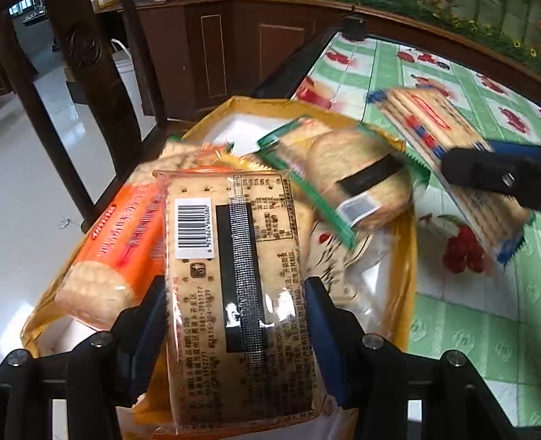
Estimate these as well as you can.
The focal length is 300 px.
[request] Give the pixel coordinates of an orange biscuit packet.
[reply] (124,243)
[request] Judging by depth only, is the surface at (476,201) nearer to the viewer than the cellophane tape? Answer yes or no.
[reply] no cellophane tape visible
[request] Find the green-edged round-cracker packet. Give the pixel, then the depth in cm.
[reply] (341,175), 18.1 centimetres
